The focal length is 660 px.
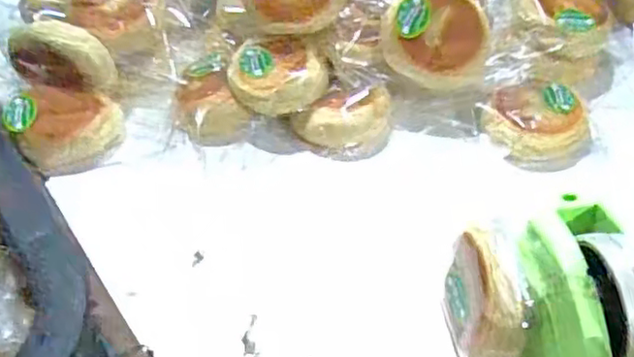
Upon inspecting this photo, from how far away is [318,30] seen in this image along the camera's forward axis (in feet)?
2.018

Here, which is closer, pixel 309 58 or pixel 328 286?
pixel 328 286

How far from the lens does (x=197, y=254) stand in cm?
54.0

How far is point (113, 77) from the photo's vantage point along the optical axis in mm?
611

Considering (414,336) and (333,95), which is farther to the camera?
(333,95)

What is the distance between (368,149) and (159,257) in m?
0.207

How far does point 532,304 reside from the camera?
1.371 ft

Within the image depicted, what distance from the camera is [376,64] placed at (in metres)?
0.617

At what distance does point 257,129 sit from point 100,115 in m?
0.143

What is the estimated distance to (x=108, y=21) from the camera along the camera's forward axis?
0.615 meters

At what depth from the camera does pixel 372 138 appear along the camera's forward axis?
0.601 metres

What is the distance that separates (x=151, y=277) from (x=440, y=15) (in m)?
0.336

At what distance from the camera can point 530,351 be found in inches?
17.15

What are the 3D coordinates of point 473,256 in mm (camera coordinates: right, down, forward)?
(106, 53, 450)

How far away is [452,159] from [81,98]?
0.337 metres

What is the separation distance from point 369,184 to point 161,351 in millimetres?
227

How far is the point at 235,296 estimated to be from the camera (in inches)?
20.22

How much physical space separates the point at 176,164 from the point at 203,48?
12.7 centimetres

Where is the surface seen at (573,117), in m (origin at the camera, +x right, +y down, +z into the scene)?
(0.233, -0.055, 0.605)

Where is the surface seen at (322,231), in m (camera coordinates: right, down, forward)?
(0.004, 0.044, 0.555)
